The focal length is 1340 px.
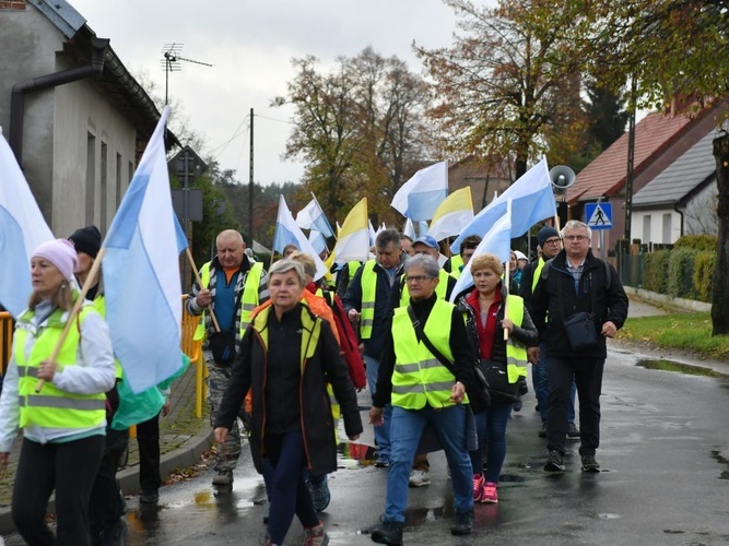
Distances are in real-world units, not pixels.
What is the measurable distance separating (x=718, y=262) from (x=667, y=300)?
14.9m

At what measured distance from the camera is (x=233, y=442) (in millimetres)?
9884

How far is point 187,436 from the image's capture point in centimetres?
1168

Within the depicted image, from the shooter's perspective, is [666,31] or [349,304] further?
[666,31]

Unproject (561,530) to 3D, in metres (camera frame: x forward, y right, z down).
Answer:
(7.89, 1.16, 1.52)

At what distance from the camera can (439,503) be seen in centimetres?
894

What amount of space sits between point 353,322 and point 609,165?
5787 centimetres

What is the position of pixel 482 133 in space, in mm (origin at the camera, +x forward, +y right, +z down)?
(46467, 4098, -4838)

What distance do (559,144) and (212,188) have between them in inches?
495

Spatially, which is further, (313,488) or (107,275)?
(313,488)

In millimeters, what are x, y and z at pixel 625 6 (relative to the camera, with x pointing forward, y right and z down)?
(23313, 4546, -4651)

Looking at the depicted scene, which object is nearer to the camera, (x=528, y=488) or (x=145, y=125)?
(x=528, y=488)

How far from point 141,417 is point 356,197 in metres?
65.2

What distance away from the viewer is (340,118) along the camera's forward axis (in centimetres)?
7324

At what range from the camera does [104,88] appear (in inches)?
790

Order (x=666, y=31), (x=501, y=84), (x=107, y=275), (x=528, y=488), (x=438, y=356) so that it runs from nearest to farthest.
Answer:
(x=107, y=275)
(x=438, y=356)
(x=528, y=488)
(x=666, y=31)
(x=501, y=84)

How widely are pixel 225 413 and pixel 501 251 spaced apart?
10.7ft

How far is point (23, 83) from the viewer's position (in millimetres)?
15839

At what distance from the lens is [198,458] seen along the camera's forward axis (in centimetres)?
1107

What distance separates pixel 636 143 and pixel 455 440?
6024 cm

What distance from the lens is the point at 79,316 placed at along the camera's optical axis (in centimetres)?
599

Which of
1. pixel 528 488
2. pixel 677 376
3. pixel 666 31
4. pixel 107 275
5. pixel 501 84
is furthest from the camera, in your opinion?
pixel 501 84

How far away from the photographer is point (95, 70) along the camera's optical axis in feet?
52.6
